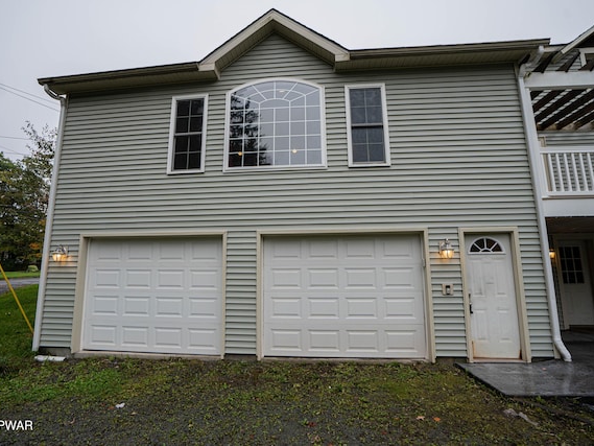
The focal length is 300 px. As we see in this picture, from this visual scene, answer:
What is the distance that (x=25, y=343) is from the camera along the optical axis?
5.98 metres

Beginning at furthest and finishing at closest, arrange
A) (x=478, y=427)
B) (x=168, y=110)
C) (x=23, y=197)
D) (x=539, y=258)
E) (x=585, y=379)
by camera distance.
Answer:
(x=23, y=197) > (x=168, y=110) > (x=539, y=258) > (x=585, y=379) > (x=478, y=427)

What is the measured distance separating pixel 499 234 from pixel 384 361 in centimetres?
305

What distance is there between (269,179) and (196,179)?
1480 millimetres

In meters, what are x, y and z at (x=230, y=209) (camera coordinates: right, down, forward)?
(-1.31, -0.27, 5.75)

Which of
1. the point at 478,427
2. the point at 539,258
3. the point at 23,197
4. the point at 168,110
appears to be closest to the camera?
the point at 478,427

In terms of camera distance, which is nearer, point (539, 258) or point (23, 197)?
point (539, 258)

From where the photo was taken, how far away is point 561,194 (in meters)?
5.45

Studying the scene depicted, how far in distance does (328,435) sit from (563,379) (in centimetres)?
345

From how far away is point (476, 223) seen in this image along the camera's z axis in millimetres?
5404

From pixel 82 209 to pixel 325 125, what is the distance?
5.24m

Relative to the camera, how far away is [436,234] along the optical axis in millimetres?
5404

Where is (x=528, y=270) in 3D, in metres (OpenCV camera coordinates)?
(3.99, 0.81, 5.24)

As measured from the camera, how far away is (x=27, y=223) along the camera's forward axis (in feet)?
82.6

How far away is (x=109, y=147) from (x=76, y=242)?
208cm

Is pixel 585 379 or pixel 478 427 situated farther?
pixel 585 379

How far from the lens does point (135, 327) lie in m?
5.70

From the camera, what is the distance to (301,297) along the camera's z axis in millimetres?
5528

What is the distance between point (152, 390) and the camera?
4175 mm

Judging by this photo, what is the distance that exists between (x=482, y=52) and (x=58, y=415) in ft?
28.1

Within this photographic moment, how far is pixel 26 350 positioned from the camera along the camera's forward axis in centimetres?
567

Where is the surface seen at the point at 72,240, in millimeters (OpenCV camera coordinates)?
(-4582, 360, 5933)
